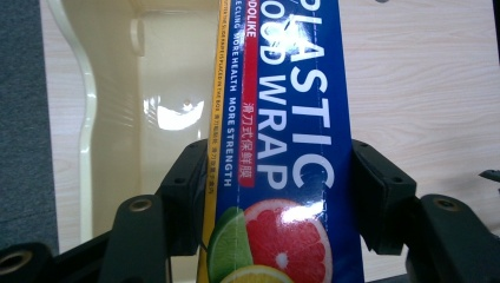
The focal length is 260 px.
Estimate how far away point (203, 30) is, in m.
0.399
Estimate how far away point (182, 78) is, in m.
0.392
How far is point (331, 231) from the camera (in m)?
0.083
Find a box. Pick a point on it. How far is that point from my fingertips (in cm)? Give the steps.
Where the fingertips would meet: at (272, 158), depth: about 11.4 cm
Box: at (282, 236), depth: about 8.0 cm
Forward = object depth - fingertip depth = 8.0 - 11.4 = -3.4 cm
Right of the fingertips: about 0.0 cm
Down from the fingertips: about 2.2 cm
Distance = sqrt(forward^2 + right^2 + down^2) = sqrt((-3.4)^2 + 0.0^2 + 2.2^2) = 4.0 cm
